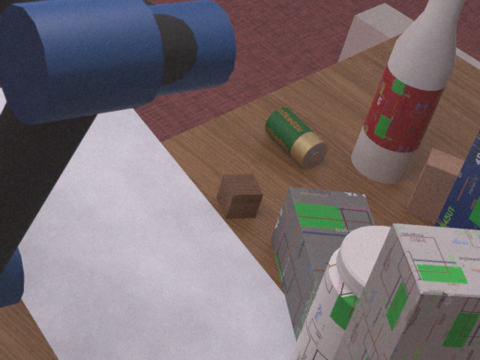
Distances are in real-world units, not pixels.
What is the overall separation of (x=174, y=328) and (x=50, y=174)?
369 mm

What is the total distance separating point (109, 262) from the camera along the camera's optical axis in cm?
93.9

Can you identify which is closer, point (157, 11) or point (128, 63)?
point (128, 63)

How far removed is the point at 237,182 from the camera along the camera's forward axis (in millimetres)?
1020

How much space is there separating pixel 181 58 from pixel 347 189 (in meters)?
0.521

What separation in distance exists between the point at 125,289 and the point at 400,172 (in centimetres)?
33.9

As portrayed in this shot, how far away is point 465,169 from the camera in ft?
3.054

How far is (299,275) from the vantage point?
3.047ft

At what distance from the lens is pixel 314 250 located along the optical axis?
0.917 m

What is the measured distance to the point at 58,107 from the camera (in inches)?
18.93

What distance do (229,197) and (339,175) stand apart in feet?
0.499

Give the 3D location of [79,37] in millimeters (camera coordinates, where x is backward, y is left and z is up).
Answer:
(-476, 68, 60)

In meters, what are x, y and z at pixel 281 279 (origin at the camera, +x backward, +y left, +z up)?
(-0.973, -0.036, -0.086)

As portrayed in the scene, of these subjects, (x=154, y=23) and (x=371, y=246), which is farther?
(x=371, y=246)

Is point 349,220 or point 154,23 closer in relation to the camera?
point 154,23

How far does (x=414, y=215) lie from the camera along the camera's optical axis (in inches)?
43.19

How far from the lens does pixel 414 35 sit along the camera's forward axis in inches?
41.17
